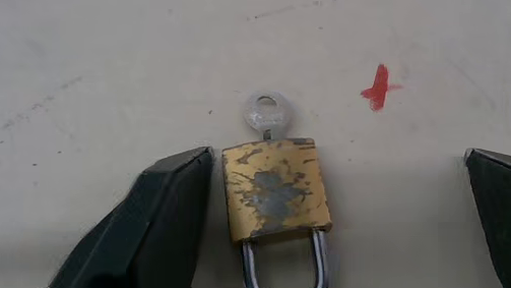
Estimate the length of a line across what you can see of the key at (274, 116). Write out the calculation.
Actual size ≈ 1.3 cm
Edges: (244, 116), (293, 116)
Size in pixels = 293 − 244 = 49 px
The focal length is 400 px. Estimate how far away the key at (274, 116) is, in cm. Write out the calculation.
Depth = focal length × actual size / size in pixels = 400 × 1.3 / 49 = 10.6 cm
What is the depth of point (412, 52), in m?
0.122
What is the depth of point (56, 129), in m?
0.105
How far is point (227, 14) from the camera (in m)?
0.123
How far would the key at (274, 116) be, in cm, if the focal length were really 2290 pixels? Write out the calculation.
Depth = focal length × actual size / size in pixels = 2290 × 1.3 / 49 = 60.8 cm
